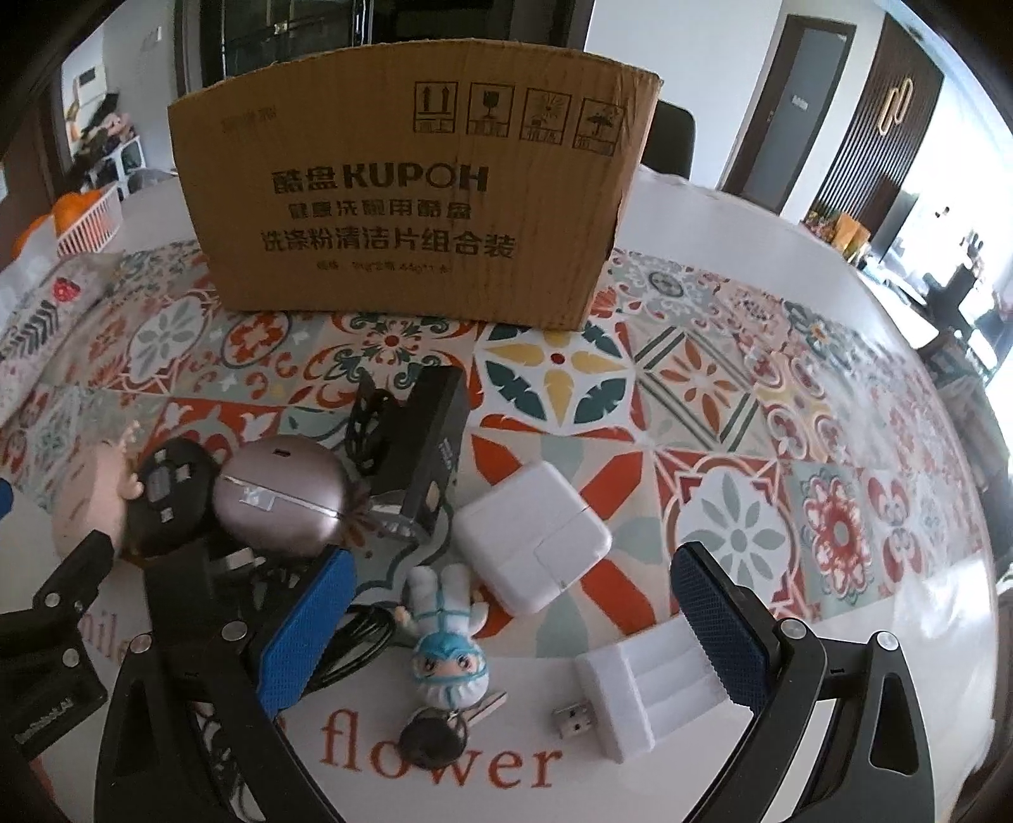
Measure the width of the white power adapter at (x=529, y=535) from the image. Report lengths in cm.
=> around 4.4 centimetres
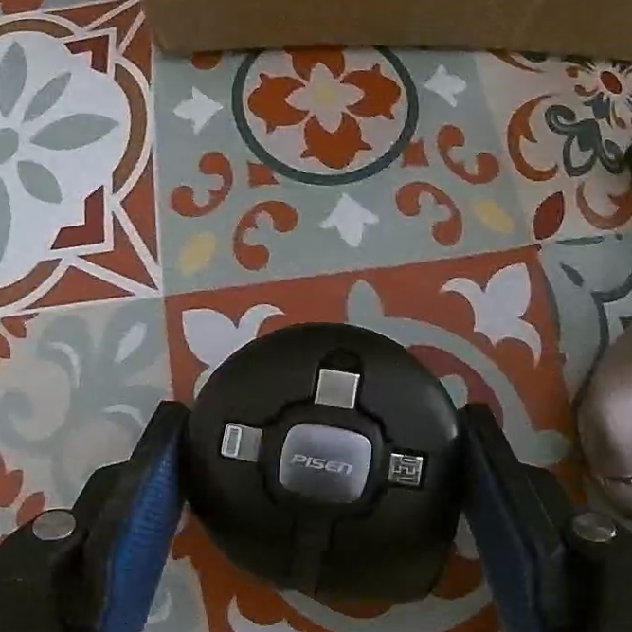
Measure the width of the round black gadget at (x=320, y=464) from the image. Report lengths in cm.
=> around 5.0 centimetres
